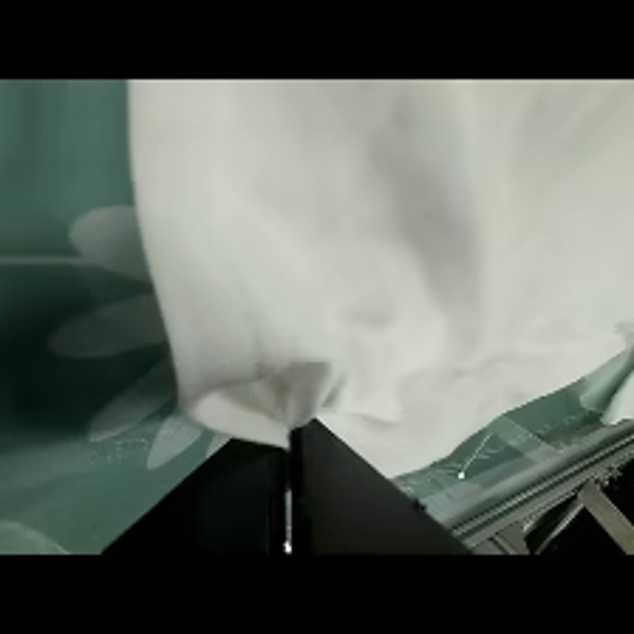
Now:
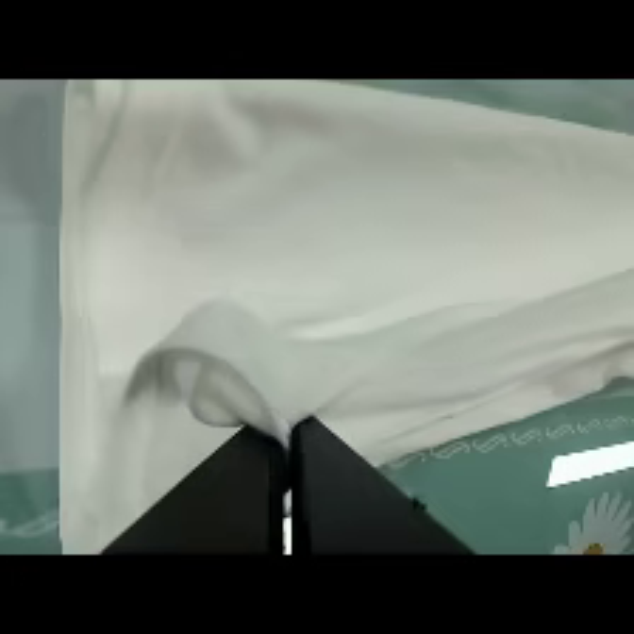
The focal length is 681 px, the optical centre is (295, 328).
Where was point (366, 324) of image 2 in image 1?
out of view
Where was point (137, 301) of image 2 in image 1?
out of view
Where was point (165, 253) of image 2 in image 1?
out of view
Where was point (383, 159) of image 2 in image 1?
out of view
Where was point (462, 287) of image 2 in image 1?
out of view
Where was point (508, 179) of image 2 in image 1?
out of view
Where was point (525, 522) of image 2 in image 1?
out of view
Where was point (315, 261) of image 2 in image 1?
out of view
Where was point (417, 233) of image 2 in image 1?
out of view
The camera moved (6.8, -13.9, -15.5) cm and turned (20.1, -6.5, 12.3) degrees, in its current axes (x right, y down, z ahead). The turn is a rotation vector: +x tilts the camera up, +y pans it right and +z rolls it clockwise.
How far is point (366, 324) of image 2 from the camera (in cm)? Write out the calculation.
In image 1: out of view, so can't triangulate
Depth ≈ 30.0 cm
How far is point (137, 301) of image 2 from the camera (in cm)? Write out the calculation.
In image 1: out of view, so can't triangulate
Depth ≈ 24.1 cm
